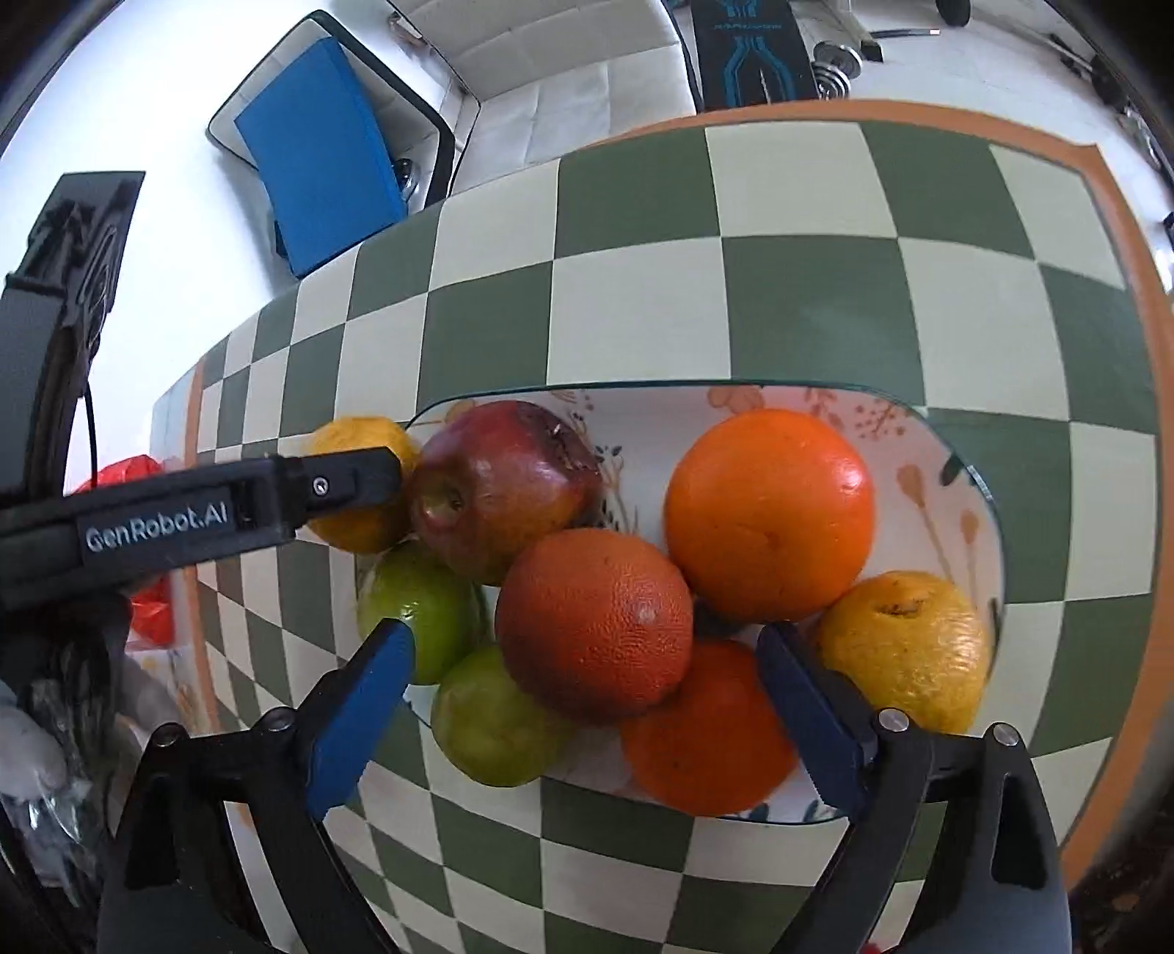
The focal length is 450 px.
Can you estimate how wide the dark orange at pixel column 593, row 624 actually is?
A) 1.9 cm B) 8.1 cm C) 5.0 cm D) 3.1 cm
C
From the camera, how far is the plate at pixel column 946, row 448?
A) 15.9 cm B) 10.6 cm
B
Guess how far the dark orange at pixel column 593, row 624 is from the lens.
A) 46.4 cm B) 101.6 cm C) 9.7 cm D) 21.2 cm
C
